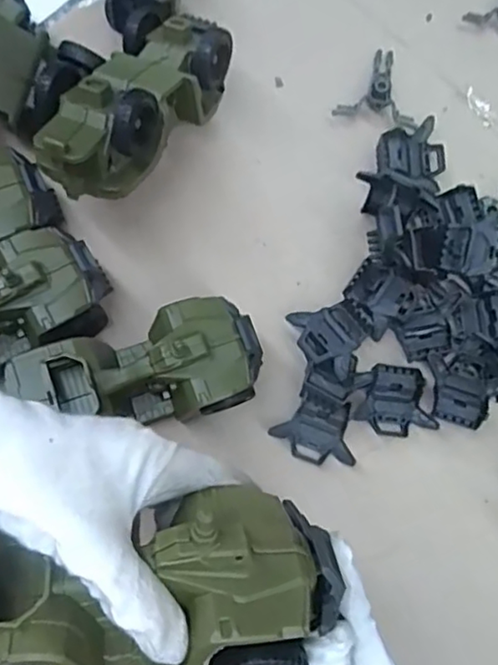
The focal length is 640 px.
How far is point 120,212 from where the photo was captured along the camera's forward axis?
22.12 inches

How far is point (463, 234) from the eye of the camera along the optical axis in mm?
544

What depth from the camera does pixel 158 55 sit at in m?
0.526

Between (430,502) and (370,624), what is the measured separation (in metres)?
0.219

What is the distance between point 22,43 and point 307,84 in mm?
248

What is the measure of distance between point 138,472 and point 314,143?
0.399 meters

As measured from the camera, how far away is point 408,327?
539 mm

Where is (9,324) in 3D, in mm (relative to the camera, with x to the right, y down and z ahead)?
(-186, -6, 492)

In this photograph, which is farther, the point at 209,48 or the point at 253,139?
the point at 253,139

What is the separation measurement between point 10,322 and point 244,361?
0.184 metres

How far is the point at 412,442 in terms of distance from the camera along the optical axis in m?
0.516

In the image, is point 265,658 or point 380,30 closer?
point 265,658

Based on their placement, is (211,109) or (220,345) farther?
(211,109)

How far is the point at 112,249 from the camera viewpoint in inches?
21.69

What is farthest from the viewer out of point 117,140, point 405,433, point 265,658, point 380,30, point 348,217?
point 380,30

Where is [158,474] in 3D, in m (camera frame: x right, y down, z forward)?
(-0.042, 0.065, 0.291)

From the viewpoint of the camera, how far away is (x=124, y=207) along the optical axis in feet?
1.852

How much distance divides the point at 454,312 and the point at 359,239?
0.099 m

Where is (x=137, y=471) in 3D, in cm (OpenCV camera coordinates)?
(-5.0, 6.2, 28.3)

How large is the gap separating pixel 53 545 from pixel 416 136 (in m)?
0.478

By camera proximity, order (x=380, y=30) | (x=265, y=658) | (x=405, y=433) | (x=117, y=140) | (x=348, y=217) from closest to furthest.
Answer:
(x=265, y=658)
(x=117, y=140)
(x=405, y=433)
(x=348, y=217)
(x=380, y=30)

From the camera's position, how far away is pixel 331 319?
524 mm

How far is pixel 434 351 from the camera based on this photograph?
0.527 meters
